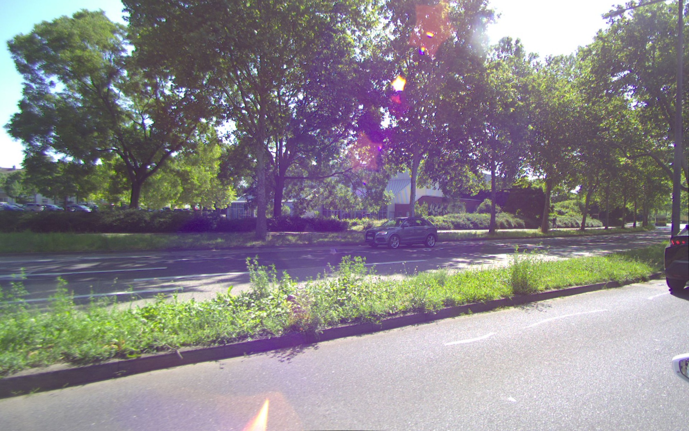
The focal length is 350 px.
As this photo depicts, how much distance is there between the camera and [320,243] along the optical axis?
1904 centimetres

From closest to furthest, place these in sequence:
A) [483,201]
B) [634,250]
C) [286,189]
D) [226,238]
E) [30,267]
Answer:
[30,267]
[634,250]
[226,238]
[286,189]
[483,201]

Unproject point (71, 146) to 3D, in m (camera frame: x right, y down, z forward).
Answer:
(-14.57, -3.62, 18.70)

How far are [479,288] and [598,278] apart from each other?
4163 mm

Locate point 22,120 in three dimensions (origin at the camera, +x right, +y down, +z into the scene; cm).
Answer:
(-1880, -545, 2047)

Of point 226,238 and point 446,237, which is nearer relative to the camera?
point 226,238

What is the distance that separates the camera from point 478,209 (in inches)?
2043

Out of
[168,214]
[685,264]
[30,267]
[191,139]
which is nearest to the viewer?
[685,264]

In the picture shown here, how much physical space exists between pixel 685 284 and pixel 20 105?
112 feet

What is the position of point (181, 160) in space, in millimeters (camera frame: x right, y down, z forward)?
(-17126, -5729, 36406)

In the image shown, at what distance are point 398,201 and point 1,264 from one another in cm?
4198

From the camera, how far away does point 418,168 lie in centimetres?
3382

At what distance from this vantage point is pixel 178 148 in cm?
3455

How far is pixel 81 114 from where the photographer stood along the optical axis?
837 inches

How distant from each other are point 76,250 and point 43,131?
979 centimetres

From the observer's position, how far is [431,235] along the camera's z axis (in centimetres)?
1923

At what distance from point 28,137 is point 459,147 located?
27.3m

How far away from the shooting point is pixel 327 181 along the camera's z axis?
34353 mm

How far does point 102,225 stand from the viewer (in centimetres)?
2171

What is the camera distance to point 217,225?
2537 cm

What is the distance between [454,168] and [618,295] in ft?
80.8

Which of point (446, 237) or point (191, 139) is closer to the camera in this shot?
point (446, 237)

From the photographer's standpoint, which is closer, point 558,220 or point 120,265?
point 120,265
